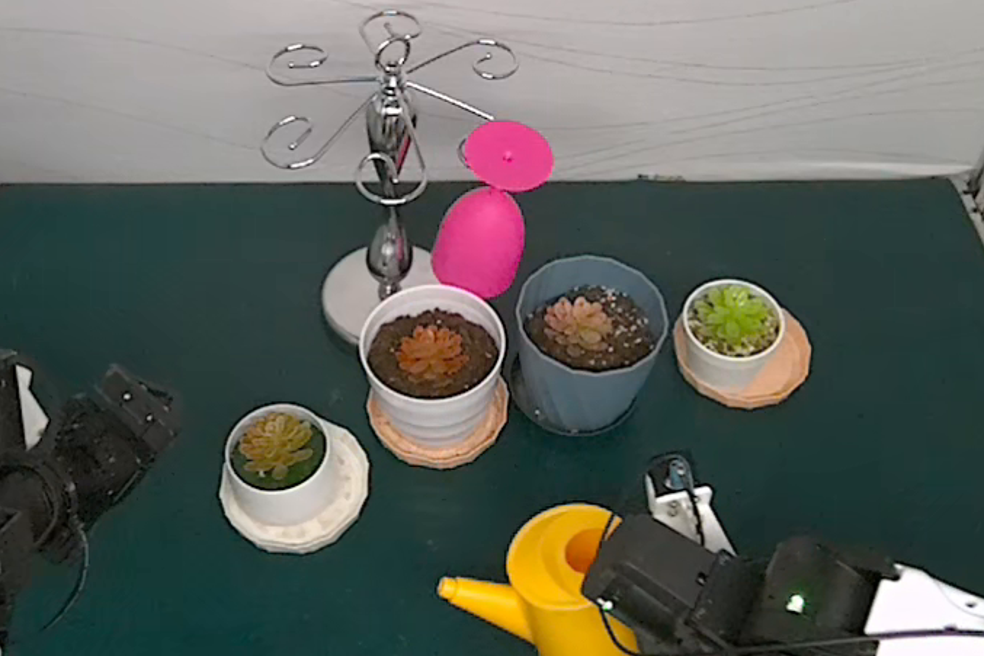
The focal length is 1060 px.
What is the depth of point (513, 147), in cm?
88.7
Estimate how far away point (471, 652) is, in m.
0.887
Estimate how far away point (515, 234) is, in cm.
96.4
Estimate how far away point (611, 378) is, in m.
0.941
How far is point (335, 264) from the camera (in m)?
1.136
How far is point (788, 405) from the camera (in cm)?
104.9
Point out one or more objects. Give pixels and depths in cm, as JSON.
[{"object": "terracotta speckled saucer", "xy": [426, 457], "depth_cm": 100.4}, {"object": "grey-blue pot pink succulent", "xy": [586, 329], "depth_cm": 98.0}, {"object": "chrome glass holder stand", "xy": [387, 108], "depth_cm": 91.0}, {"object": "white faceted saucer", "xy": [349, 495], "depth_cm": 98.1}, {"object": "white pot yellow-orange succulent", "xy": [281, 458], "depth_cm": 92.0}, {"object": "small white pot green succulent", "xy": [731, 325], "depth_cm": 98.3}]
